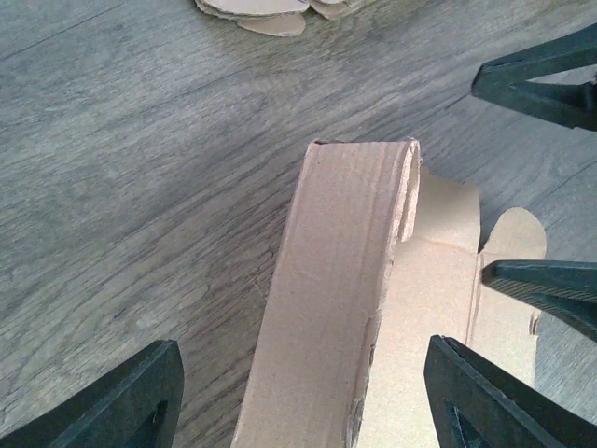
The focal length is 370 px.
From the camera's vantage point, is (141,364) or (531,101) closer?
(141,364)

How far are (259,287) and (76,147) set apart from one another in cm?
14.4

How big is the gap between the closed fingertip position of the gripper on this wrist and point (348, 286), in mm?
39

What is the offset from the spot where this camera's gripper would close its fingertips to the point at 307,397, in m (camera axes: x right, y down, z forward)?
(0.001, 0.023, 0.028)

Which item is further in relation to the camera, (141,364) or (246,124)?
(246,124)

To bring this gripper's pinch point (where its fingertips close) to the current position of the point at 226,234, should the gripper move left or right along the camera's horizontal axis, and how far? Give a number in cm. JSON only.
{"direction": "left", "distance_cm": 4.9}

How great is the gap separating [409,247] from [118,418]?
0.223m

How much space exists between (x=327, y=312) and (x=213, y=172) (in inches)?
5.76

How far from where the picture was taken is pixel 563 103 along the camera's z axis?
16.3 cm

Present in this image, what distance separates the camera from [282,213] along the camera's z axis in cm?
24.5

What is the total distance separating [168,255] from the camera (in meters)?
0.226

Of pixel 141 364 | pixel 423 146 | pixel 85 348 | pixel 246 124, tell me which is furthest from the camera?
pixel 423 146

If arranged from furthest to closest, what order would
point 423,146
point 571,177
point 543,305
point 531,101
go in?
point 571,177, point 423,146, point 531,101, point 543,305

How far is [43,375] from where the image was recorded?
7.92 inches

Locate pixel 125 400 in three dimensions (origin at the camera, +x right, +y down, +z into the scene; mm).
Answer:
(-32, 32, 66)

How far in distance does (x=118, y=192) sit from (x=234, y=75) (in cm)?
11.2

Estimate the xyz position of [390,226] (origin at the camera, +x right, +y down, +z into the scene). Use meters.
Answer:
(0.030, 0.000, 0.126)

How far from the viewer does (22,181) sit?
0.216 meters

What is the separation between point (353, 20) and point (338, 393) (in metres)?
0.273

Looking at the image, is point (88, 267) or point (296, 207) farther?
point (88, 267)

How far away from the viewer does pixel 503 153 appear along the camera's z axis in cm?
28.9

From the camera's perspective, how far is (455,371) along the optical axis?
0.077 metres

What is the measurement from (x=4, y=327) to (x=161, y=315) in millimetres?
84

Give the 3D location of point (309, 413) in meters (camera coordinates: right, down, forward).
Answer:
(0.002, 0.062, 0.121)

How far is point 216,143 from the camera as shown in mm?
244

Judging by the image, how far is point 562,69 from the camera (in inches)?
5.63

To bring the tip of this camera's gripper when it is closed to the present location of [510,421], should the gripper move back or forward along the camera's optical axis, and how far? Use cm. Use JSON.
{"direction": "back", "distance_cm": 3.7}
